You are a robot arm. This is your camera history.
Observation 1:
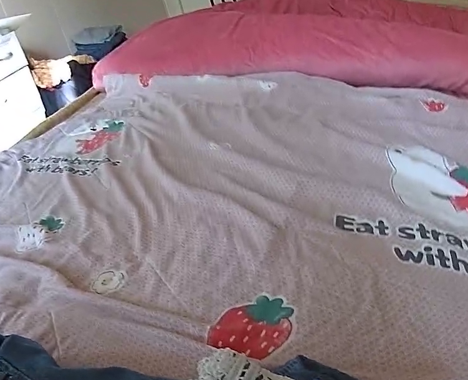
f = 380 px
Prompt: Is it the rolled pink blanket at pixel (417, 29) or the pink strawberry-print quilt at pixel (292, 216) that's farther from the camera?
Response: The rolled pink blanket

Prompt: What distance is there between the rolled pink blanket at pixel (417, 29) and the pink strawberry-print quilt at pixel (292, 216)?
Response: 50.4 cm

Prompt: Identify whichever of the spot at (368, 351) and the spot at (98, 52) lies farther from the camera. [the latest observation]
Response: The spot at (98, 52)

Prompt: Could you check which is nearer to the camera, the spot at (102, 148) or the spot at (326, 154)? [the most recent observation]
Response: The spot at (326, 154)

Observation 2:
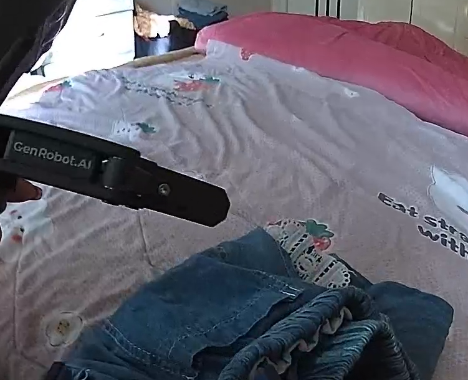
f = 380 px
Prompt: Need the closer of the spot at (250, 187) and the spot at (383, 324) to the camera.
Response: The spot at (383, 324)

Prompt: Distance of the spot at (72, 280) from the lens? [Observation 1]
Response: 34.8 cm

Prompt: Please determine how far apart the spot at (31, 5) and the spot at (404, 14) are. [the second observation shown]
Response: 288.0 cm

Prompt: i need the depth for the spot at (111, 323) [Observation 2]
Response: 21.5 cm

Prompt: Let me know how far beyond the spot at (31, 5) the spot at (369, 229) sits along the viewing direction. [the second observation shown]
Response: 24.4 cm

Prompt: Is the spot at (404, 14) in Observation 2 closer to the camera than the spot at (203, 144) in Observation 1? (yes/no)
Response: No

